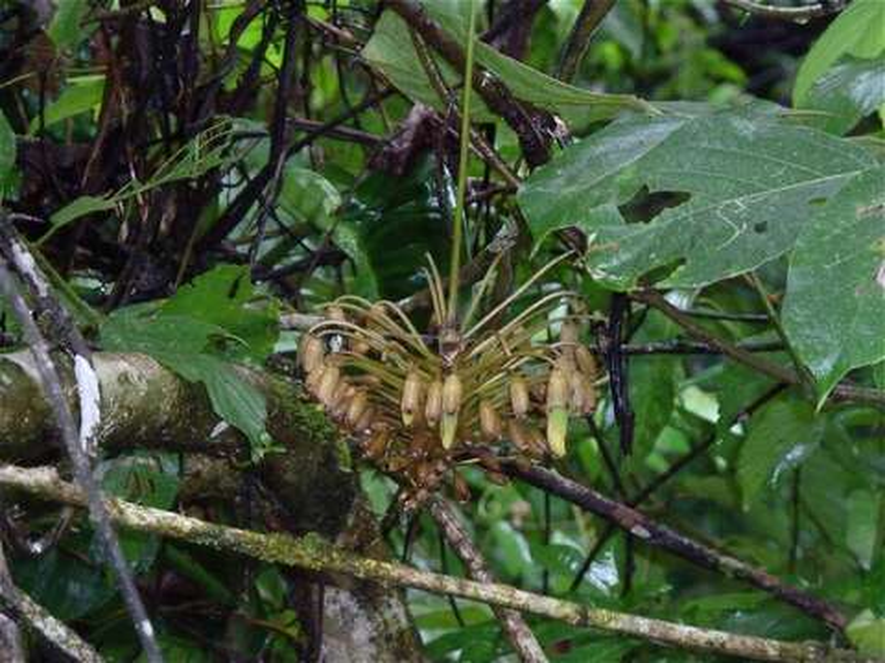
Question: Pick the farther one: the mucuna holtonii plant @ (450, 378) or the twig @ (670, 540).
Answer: twig

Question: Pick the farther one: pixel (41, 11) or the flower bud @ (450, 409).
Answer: pixel (41, 11)

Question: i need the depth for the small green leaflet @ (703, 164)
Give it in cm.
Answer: 131.7

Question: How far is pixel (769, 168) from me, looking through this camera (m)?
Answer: 1.315

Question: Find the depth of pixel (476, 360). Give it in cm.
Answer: 141.9

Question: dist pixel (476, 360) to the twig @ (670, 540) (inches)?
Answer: 13.7

